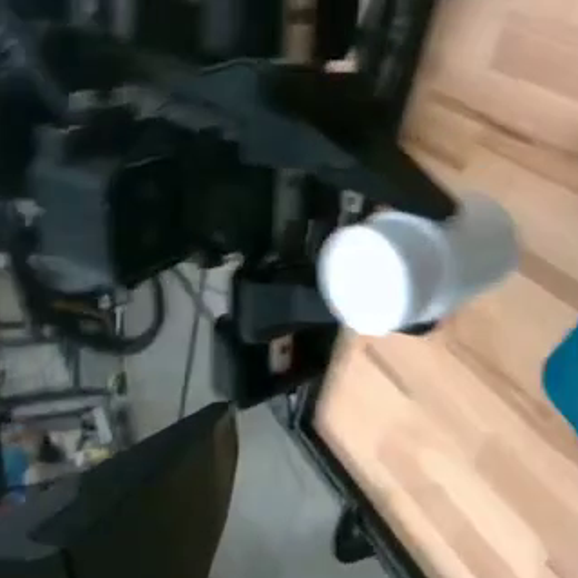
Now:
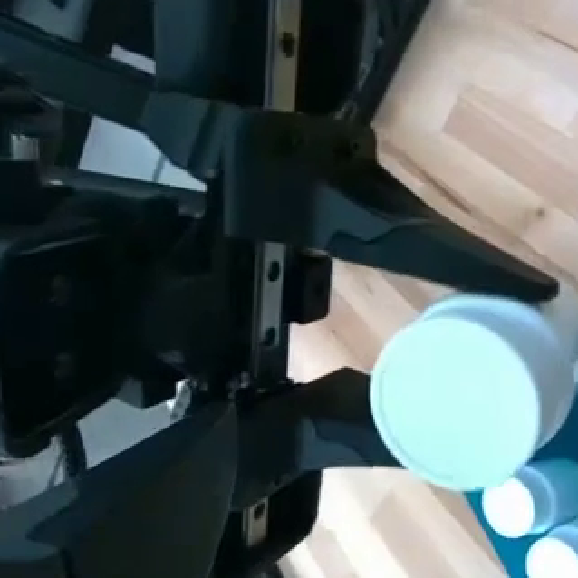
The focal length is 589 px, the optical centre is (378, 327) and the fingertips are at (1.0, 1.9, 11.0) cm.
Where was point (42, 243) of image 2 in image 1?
[141, 159]
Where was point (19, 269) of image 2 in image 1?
[125, 175]
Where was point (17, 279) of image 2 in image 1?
[124, 182]
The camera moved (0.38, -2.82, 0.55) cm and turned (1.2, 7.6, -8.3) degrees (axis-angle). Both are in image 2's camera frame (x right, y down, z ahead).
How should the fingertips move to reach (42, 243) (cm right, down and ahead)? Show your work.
Same point in image 1: (141, 159)
Lens distortion: small
Without the rotation = (141, 159) rotated by (-1.2, -7.6, 8.3) degrees = (75, 122)
Parallax in y = 122 - 243 = -121 px
Pixels from centre = 122 - 327 = -205 px
Depth = (focal length * move down - pixels from centre * move ahead) / parallax = (589 * (-2.82) - (-205) * 0.55) / (-121) = (-1660.98 - (-112.75)) / (-121) = -1548.23 / (-121) = 12.8 cm
Right of the camera = (x - centre x) * depth / focal length = (42 - 378) * 12.8 / 589 = -7.3 cm
Down from the camera = (y - centre y) * depth / focal length = (243 - 327) * 12.8 / 589 = -1.8 cm
Offset = (right, down, depth) - fingertips = (-7.3, -1.8, 12.8) - (1.0, 1.9, 11.0) = (-8.3, -3.7, 1.8) cm
Between the fingers? no
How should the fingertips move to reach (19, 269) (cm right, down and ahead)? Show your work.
Same point in image 1: (125, 175)
Lens distortion: small
Without the rotation = (125, 175) rotated by (-1.2, -7.6, 8.3) degrees = (55, 136)
Parallax in y = 136 - 269 = -133 px
Pixels from centre = 136 - 327 = -191 px
Depth = (focal length * move down - pixels from centre * move ahead) / parallax = (589 * (-2.82) - (-191) * 0.55) / (-133) = (-1660.98 - (-105.05)) / (-133) = -1555.93 / (-133) = 11.7 cm
Right of the camera = (x - centre x) * depth / focal length = (19 - 378) * 11.7 / 589 = -7.1 cm
Down from the camera = (y - centre y) * depth / focal length = (269 - 327) * 11.7 / 589 = -1.2 cm
Offset = (right, down, depth) - fingertips = (-7.1, -1.2, 11.7) - (1.0, 1.9, 11.0) = (-8.1, -3.1, 0.7) cm
Between the fingers? no
